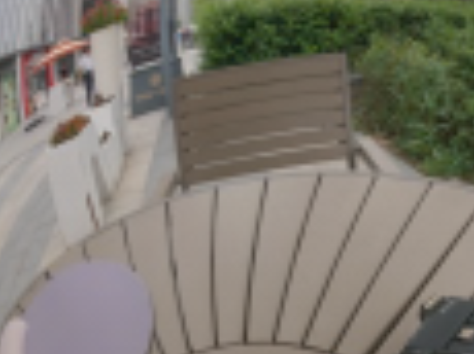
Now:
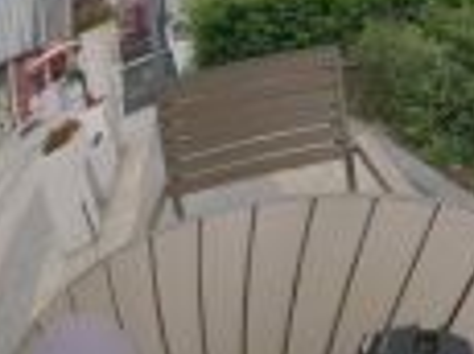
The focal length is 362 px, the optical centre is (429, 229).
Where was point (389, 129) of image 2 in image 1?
[391, 142]
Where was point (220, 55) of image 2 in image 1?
[228, 63]
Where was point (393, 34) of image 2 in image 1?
[398, 51]
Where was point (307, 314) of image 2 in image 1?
[308, 260]
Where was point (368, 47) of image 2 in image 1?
[373, 63]
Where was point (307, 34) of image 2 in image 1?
[314, 47]
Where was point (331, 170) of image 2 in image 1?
[333, 180]
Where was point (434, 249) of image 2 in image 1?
[425, 215]
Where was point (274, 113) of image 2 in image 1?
[283, 113]
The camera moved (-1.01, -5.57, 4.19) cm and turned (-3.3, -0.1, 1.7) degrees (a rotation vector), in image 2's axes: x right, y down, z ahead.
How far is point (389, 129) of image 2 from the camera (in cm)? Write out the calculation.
Match in image 1: (391, 142)
Lens distortion: small
Corrected for the turn = (391, 142) rotated by (3.3, 0.1, -1.7) degrees = (388, 121)
Disparity in y = 121 - 129 = -8 px, too small to triangulate
Depth ~ 240.7 cm
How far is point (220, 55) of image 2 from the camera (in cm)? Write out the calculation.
Match in image 1: (228, 63)
Lens distortion: too large to triangulate
Depth ~ 243.5 cm
